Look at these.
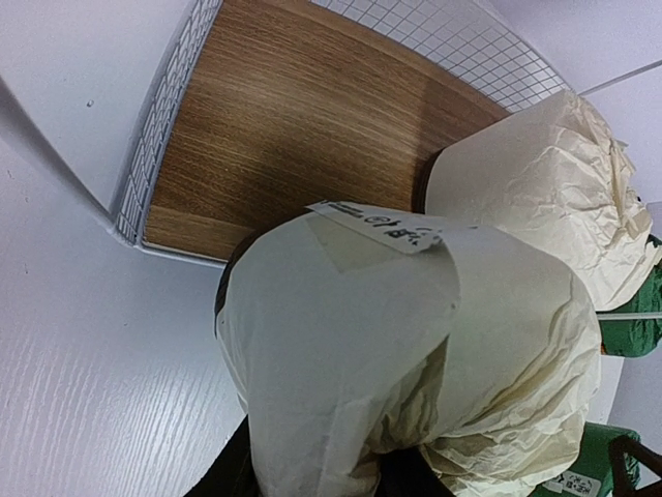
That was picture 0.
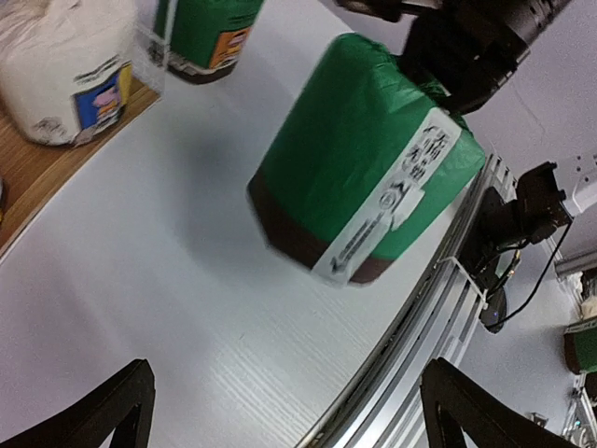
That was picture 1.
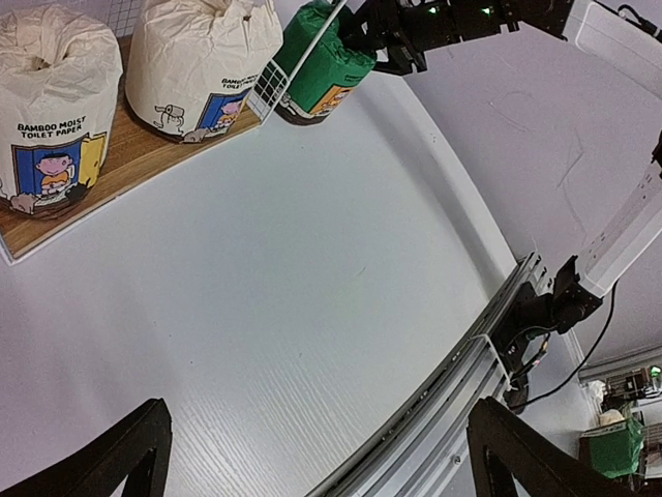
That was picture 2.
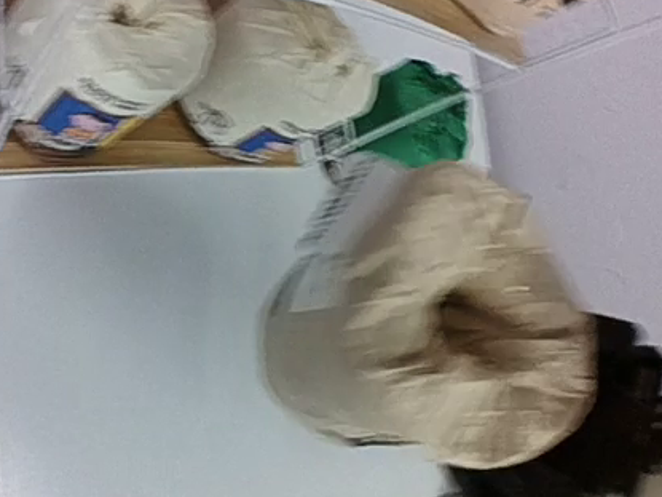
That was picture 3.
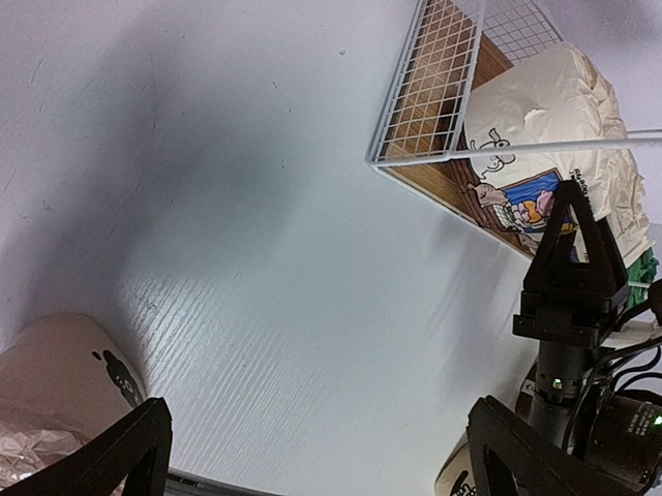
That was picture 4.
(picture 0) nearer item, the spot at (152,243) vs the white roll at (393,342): the white roll at (393,342)
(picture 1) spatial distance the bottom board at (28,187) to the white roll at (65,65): 120mm
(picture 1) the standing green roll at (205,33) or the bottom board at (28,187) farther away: the standing green roll
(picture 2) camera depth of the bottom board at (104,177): 258mm
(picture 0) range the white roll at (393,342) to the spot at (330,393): 15mm
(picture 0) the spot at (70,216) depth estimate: 155mm
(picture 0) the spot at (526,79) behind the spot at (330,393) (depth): 193mm
